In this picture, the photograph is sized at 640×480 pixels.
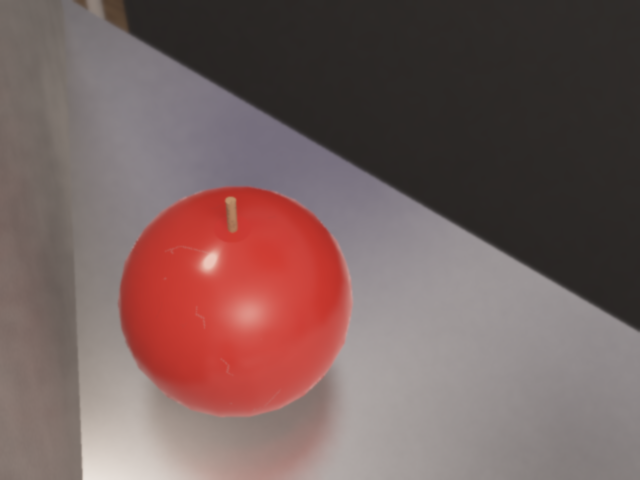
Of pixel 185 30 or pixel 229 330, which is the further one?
pixel 185 30

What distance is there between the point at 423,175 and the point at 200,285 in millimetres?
570

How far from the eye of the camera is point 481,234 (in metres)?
0.703

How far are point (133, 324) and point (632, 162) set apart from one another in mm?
486

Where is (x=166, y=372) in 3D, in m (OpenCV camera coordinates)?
(-0.038, 0.033, 0.168)

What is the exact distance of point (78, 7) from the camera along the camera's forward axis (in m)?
0.343

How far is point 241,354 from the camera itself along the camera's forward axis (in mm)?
161

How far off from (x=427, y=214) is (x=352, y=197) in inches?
1.18

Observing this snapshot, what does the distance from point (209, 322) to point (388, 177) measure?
1.977 ft

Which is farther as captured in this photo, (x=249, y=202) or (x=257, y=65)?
(x=257, y=65)

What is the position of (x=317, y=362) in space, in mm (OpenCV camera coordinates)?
(-1, 32, 174)

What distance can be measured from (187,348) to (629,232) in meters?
0.519

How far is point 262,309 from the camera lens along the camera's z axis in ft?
0.527

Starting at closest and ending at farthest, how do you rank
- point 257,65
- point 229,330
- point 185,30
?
point 229,330 → point 257,65 → point 185,30

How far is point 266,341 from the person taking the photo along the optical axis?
0.530ft

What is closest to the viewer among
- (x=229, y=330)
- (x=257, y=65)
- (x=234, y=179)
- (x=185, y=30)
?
(x=229, y=330)

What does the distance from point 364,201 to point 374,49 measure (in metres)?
0.427

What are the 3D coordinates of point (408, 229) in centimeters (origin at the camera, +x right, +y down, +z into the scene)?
(3.4, -0.4, 25.3)

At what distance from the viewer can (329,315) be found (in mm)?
172

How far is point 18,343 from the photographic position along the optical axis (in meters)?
0.142

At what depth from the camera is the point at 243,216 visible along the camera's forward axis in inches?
6.76

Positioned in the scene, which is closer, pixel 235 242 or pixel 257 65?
pixel 235 242

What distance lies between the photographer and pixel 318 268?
171 mm
